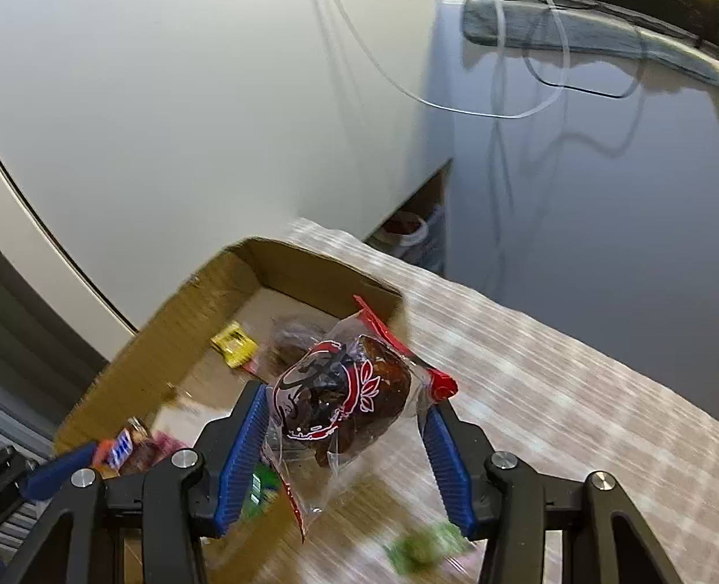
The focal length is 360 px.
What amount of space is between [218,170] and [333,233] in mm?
135

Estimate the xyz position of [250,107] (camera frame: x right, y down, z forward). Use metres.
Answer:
(-0.106, -0.184, 0.307)

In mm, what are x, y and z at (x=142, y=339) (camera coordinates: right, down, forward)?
(-170, 37, 239)

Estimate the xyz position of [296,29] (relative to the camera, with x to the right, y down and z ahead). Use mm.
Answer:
(-62, -281, 297)

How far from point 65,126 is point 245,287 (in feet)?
0.71

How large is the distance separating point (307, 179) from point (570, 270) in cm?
56.5

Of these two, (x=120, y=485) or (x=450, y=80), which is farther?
(x=450, y=80)

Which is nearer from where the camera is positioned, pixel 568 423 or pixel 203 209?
pixel 568 423

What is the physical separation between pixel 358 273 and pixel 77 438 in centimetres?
25.6

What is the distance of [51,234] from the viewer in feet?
0.66

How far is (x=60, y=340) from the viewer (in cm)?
32.9

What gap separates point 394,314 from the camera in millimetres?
228

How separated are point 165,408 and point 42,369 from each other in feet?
0.96

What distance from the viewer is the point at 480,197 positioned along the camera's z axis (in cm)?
70.0

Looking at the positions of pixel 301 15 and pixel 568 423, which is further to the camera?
pixel 301 15

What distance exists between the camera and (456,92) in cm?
56.0

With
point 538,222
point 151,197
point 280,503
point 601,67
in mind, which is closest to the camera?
point 280,503

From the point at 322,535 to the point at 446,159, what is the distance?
66.1 cm

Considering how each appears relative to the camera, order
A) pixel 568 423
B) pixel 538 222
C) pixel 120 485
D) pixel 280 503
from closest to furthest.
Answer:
pixel 120 485 → pixel 280 503 → pixel 568 423 → pixel 538 222

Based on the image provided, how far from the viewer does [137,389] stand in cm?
23.9

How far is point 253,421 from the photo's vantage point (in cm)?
9.2

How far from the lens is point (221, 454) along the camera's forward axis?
0.07 meters

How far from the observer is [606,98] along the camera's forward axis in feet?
1.25
